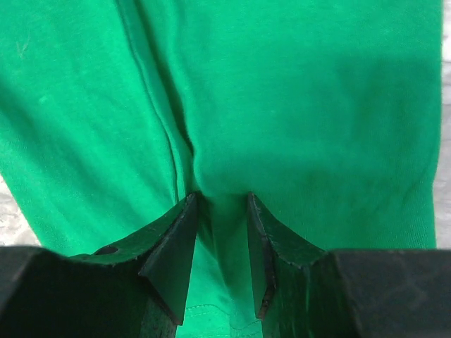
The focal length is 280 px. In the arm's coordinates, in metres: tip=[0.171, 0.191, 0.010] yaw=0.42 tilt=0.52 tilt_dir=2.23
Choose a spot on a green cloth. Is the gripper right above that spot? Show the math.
Green cloth: at (139, 103)
Going straight down, the gripper lands at: (221, 201)
Offset right in the image ≈ -0.040 m
Offset up in the image ≈ 0.051 m
Image right, in the arm's axes = (cos(yaw), sin(yaw)) = (cos(0.42), sin(0.42)) = (0.913, 0.408)
Image up, in the arm's axes = (-sin(yaw), cos(yaw)) = (-0.408, 0.913)
Move = offset right × image right + offset up × image up = -0.040 × (0.913, 0.408) + 0.051 × (-0.408, 0.913) = (-0.057, 0.030) m
New position = tip + move = (0.171, 0.191) + (-0.057, 0.030) = (0.114, 0.221) m
Distance to move = √((-0.057)² + 0.030²) = 0.064 m
Lined up (within 0.02 m)? 0.064 ≥ 0.02, so no
